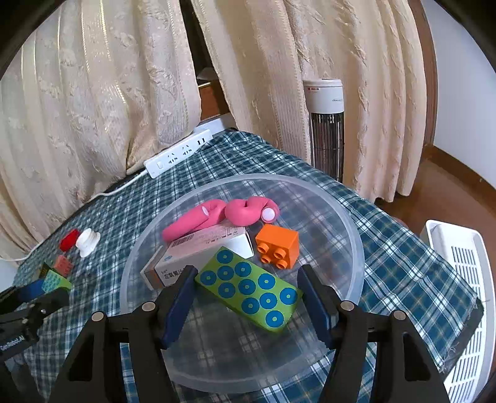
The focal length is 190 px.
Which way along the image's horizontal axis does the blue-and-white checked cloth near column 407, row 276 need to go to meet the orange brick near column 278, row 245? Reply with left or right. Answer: left
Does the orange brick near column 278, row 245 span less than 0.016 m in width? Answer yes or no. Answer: No.
